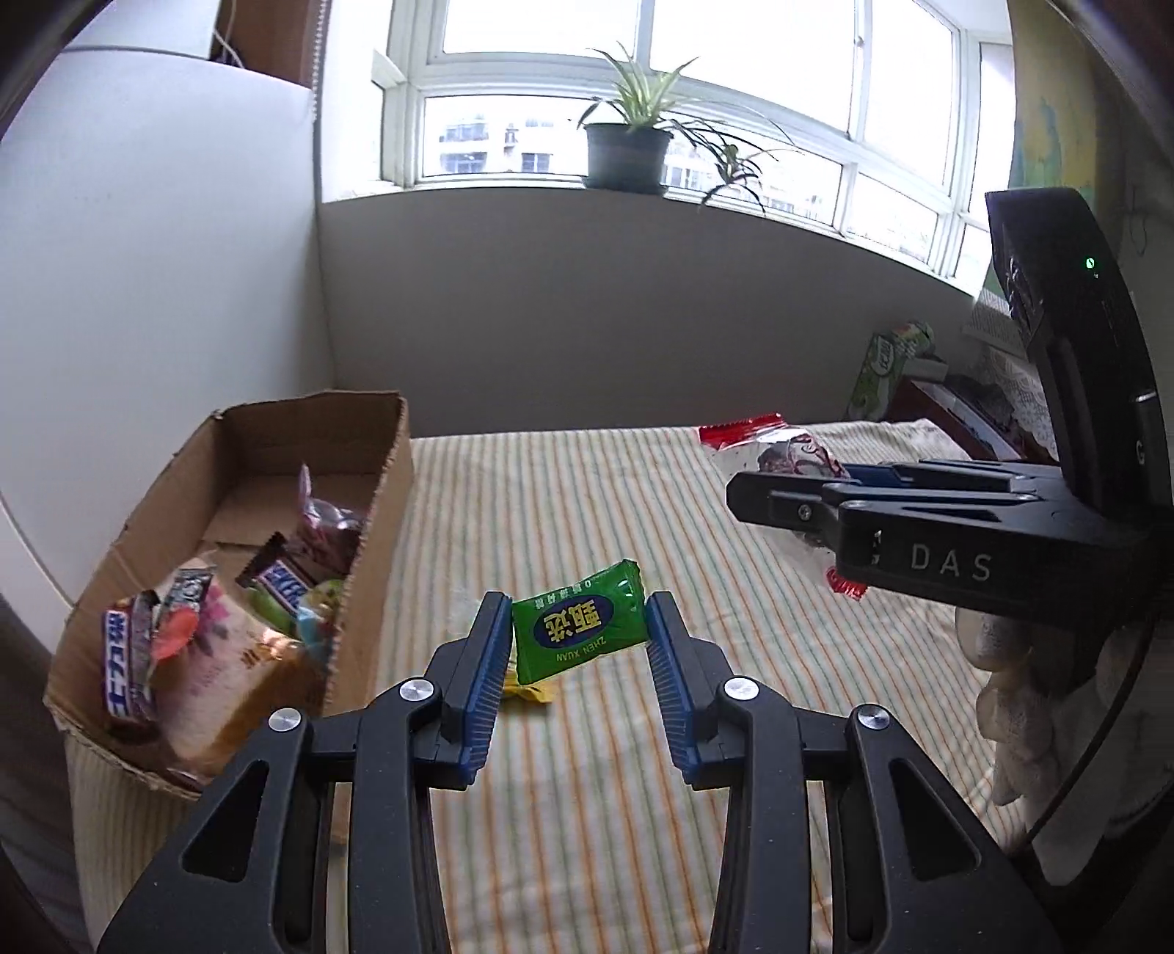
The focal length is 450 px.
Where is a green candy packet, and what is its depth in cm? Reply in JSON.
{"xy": [564, 627], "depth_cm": 11.1}
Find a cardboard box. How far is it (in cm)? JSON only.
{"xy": [226, 492], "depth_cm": 26.5}
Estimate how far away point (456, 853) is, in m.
0.129
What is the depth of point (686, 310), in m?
0.738
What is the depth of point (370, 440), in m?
0.292
